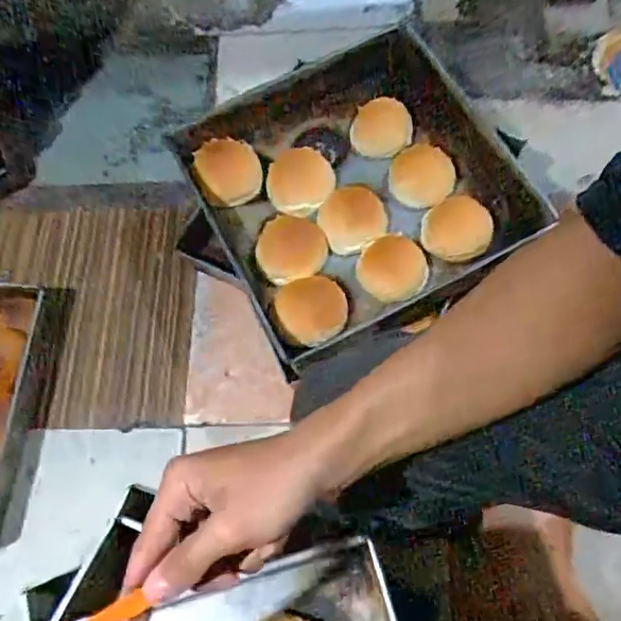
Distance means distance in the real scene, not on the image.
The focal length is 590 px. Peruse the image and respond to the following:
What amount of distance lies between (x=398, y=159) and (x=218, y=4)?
1.605 feet

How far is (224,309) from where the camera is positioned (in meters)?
0.985

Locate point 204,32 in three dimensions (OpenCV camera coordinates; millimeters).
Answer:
(-200, -534, 1226)

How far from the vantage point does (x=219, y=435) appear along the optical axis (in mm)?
924

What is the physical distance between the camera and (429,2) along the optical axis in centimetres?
120.0

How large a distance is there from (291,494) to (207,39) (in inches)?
45.16

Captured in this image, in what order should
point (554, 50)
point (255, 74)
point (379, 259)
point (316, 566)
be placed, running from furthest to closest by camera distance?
point (255, 74) > point (554, 50) > point (379, 259) > point (316, 566)

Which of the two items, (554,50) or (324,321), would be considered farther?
(554,50)

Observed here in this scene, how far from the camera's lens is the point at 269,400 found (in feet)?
3.097

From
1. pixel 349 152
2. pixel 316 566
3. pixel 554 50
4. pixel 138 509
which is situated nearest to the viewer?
pixel 316 566

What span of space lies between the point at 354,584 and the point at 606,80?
1.012 metres

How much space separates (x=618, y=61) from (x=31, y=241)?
112.5 centimetres

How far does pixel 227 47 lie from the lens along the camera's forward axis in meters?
1.283

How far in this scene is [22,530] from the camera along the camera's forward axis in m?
0.888

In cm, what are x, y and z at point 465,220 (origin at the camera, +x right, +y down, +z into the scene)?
(23.2, -13.2, 87.8)

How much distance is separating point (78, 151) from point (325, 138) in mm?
444

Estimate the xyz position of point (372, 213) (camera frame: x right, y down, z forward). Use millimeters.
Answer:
(99, -149, 940)

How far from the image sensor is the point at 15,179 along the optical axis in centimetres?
114.9

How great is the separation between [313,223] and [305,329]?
16.9 cm

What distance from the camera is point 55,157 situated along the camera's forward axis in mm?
1112

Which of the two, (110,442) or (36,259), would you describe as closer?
(110,442)

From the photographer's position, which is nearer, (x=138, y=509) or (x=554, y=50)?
(x=138, y=509)

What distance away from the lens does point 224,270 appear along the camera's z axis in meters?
0.930
